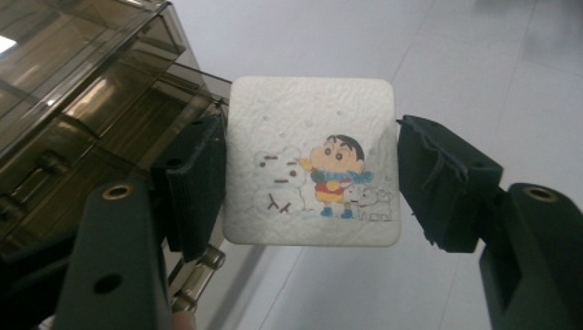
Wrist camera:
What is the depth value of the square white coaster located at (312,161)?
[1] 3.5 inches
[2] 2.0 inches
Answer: 1
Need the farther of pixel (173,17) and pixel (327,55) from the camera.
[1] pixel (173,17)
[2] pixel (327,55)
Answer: 2
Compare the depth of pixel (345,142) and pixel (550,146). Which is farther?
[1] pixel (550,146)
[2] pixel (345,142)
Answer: 1
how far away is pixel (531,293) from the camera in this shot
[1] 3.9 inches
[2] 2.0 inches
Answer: 2
